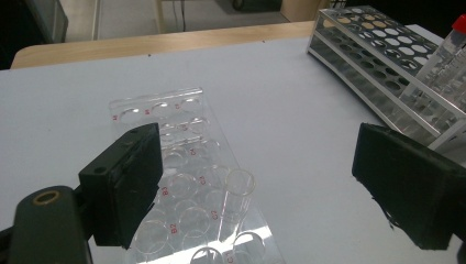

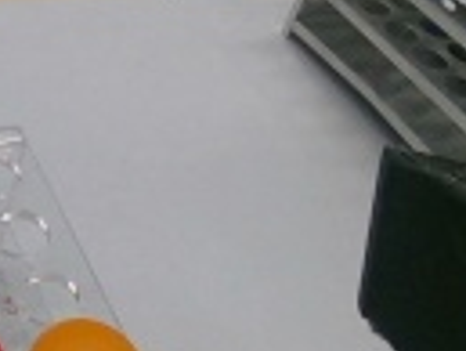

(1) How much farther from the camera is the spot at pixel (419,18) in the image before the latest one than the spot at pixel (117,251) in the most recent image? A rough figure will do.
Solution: 73cm
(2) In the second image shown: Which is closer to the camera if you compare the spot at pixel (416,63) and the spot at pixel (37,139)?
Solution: the spot at pixel (37,139)
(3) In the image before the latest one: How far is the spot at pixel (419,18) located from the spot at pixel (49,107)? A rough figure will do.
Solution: about 138cm
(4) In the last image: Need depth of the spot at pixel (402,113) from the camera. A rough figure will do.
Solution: about 43cm
